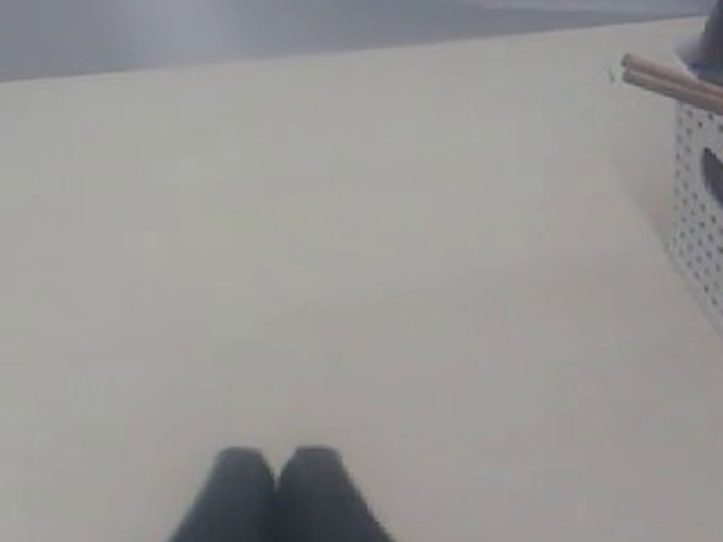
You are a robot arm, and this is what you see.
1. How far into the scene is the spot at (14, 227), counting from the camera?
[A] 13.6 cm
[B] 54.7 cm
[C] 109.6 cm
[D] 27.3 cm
[B]
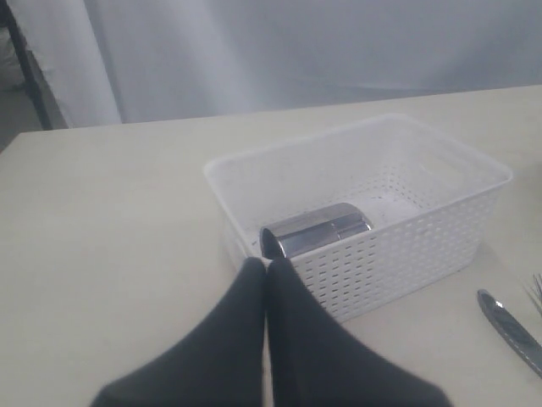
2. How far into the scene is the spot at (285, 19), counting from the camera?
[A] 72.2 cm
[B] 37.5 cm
[A]
